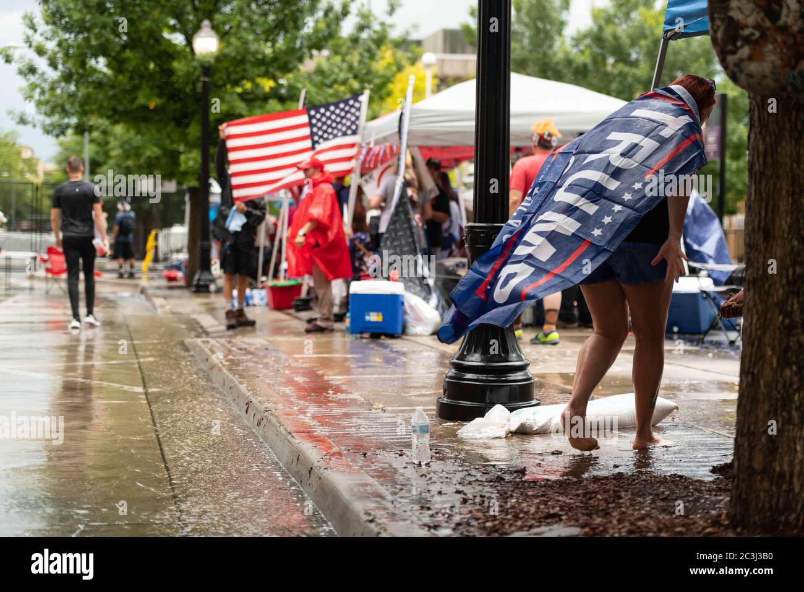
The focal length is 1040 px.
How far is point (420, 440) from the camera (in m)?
5.195
